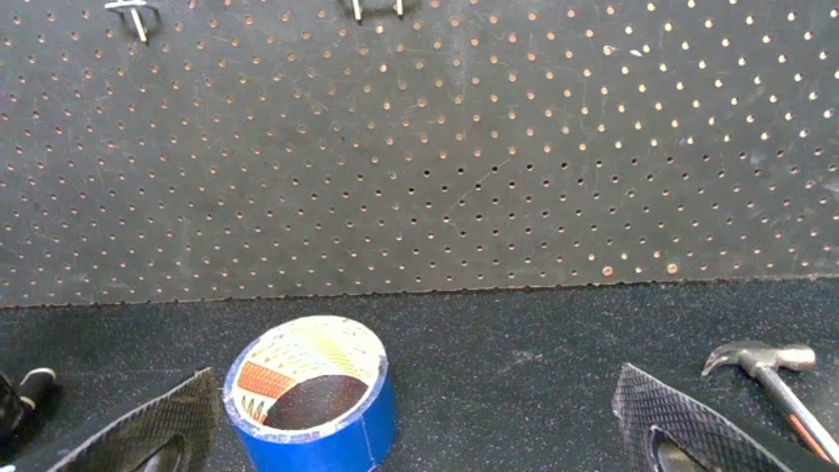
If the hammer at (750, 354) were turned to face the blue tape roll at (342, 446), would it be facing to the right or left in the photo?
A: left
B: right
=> A
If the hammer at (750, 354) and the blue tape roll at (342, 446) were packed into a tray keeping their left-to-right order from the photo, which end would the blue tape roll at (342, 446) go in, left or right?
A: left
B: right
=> A
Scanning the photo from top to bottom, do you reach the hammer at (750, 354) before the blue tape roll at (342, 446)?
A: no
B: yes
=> B
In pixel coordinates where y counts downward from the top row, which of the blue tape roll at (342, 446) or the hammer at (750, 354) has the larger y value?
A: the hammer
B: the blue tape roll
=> B
